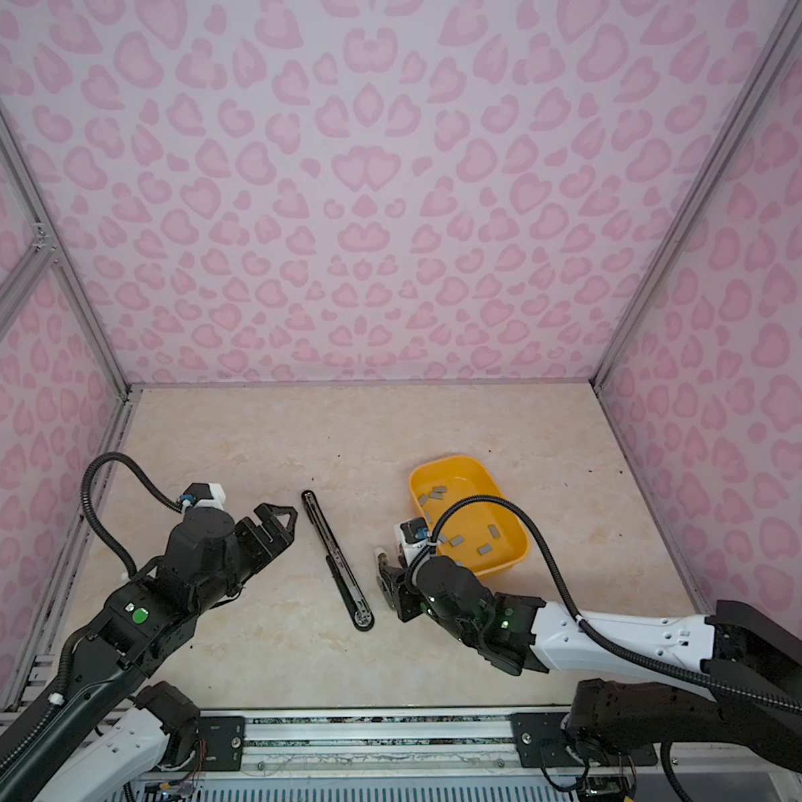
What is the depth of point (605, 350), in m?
1.202
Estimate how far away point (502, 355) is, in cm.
121.5
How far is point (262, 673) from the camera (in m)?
0.819
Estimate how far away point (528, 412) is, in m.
1.189
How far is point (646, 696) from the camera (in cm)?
58.1
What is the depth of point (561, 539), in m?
0.970
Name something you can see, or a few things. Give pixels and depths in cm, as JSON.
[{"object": "black stapler", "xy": [359, 612], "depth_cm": 85.3}, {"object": "aluminium mounting rail", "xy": [470, 754], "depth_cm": 73.7}]
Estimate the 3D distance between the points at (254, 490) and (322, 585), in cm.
25.1
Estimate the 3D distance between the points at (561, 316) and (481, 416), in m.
0.284
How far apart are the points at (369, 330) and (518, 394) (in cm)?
40.1
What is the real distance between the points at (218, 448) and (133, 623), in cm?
63.6
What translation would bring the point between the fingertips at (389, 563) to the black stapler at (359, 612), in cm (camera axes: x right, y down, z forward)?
-4.9, 8.9, 2.1
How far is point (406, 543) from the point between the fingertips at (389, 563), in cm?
11.6
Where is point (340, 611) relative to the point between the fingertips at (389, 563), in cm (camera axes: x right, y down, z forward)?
-8.2, 9.5, 4.4
